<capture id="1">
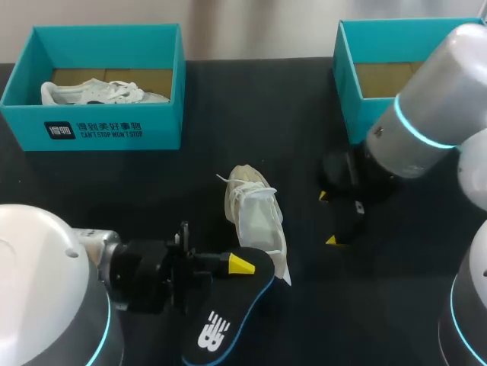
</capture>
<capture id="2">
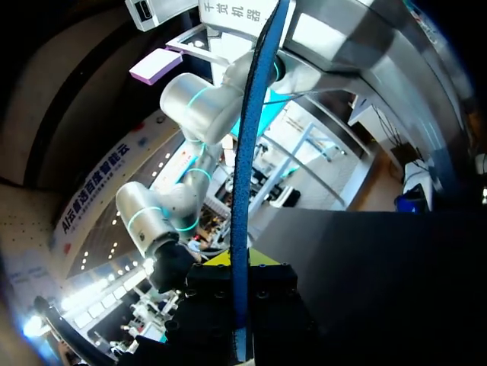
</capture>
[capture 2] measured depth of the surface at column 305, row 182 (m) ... 3.1
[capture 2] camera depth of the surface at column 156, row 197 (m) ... 0.4
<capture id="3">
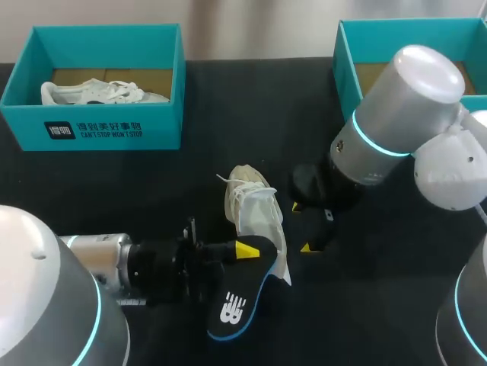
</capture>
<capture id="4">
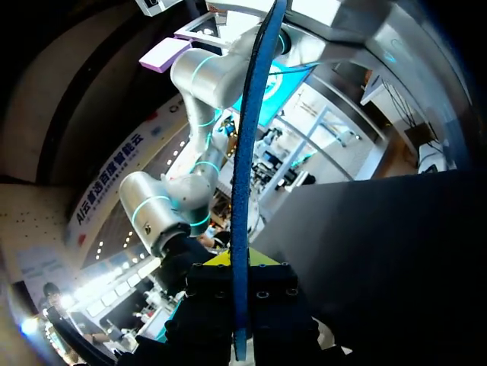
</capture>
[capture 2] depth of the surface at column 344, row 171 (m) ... 1.9
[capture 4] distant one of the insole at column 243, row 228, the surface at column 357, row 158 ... surface at column 357, row 158
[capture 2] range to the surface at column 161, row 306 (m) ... 3.4
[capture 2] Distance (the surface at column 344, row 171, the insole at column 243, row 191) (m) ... 2.4
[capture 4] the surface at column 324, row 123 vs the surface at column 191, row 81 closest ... surface at column 191, row 81
